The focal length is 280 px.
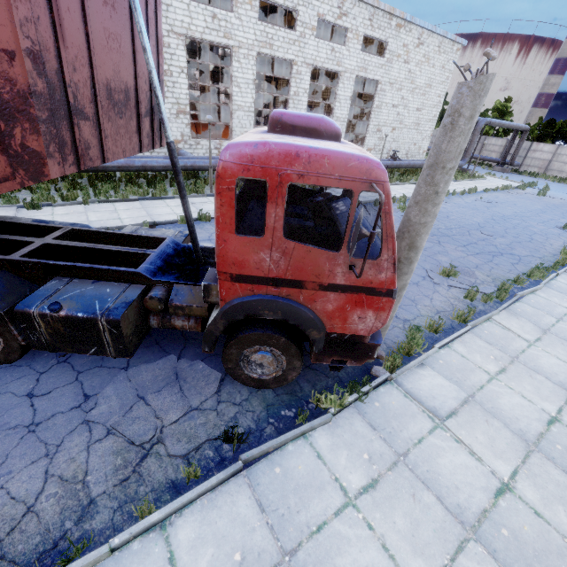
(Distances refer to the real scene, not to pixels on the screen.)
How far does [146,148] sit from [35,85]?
2.35 metres

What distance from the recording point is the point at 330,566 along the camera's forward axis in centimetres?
301

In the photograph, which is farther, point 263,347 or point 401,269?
point 401,269

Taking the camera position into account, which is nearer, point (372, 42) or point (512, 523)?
point (512, 523)

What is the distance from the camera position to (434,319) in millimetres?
7082

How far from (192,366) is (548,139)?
5227cm

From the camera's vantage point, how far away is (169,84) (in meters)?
16.3

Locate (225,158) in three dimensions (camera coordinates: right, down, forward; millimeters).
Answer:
(-588, -1270, 2873)

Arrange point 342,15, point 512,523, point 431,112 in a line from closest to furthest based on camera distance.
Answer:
point 512,523
point 342,15
point 431,112

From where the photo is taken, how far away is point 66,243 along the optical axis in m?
4.92

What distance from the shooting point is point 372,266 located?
3396mm

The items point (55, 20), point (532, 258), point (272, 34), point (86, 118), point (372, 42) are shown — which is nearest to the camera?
point (55, 20)

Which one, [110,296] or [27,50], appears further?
[110,296]

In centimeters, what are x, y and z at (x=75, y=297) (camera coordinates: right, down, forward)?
(-294, 19, 401)

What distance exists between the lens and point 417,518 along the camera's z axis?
346 cm

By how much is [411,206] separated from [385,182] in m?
1.63

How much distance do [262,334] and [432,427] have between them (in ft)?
10.3

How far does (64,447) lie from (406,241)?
5622 mm

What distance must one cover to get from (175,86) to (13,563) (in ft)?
65.9

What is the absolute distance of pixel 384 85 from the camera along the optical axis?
2462 centimetres

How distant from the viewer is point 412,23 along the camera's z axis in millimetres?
23078

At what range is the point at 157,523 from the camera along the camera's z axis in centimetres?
314

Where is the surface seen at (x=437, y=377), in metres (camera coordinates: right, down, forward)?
(2.93, 1.80, 5.40)
